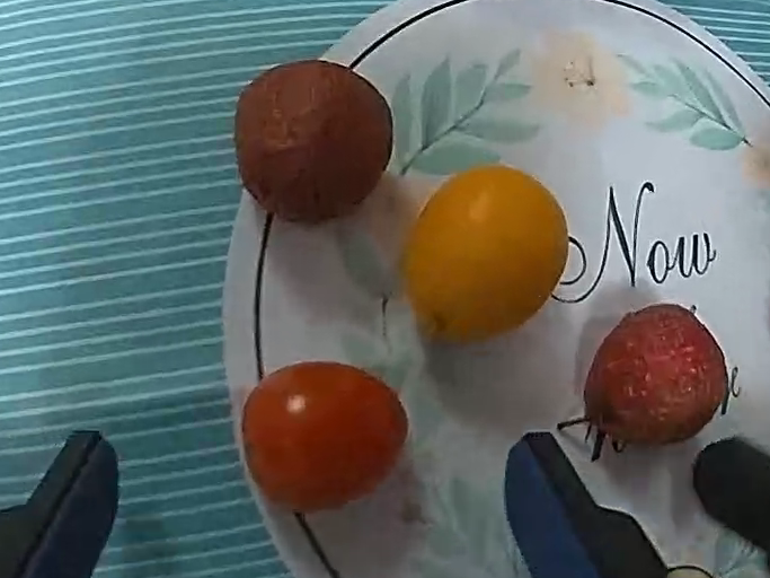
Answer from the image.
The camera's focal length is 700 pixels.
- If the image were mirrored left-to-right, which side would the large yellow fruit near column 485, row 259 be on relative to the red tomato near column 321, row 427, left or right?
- left
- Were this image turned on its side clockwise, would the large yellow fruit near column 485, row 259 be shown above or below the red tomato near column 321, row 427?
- below
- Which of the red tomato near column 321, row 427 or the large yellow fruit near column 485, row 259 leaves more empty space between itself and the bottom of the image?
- the large yellow fruit
